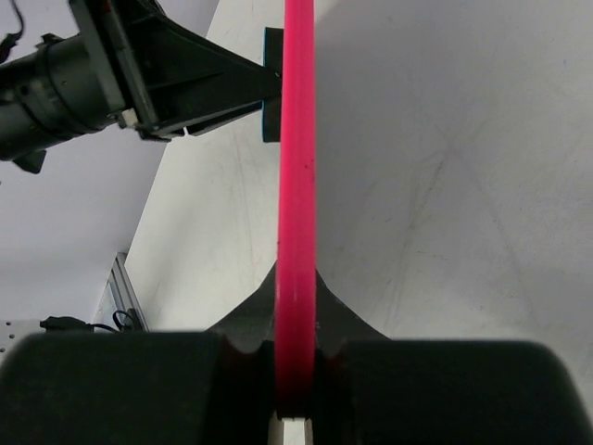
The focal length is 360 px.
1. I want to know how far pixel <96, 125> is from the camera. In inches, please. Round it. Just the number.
10
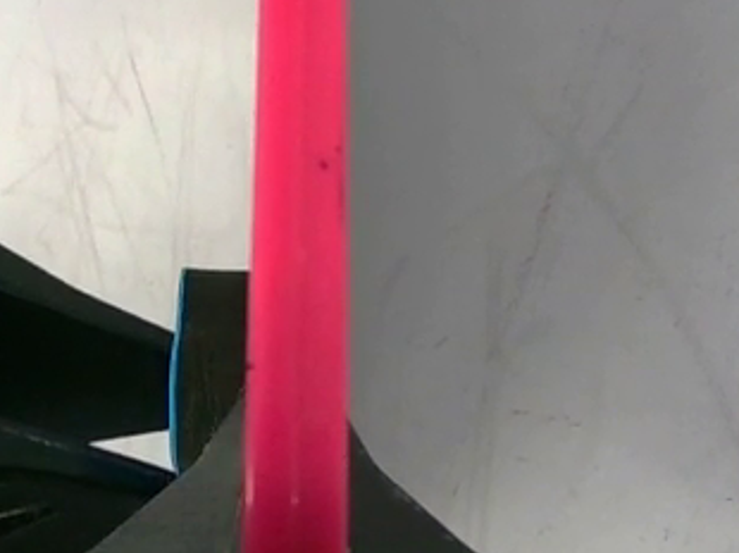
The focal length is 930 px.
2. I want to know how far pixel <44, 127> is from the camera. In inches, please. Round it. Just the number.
22
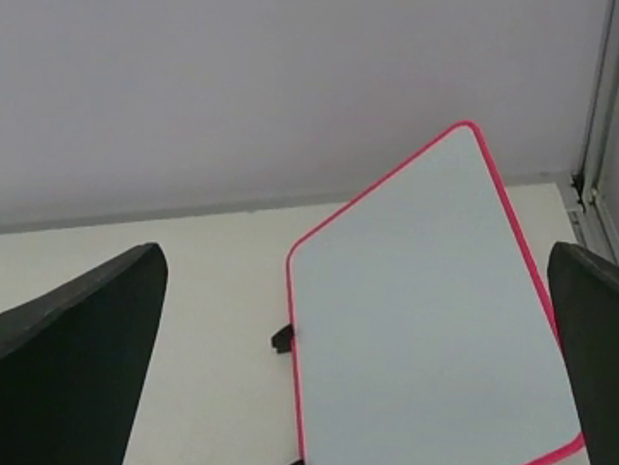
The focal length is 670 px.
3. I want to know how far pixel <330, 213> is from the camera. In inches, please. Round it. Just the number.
34
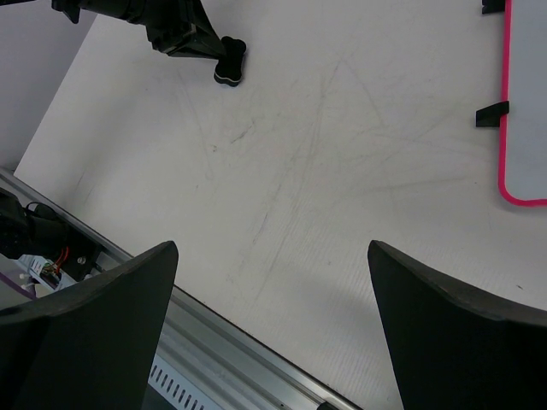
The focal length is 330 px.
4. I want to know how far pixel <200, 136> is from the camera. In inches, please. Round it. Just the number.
20
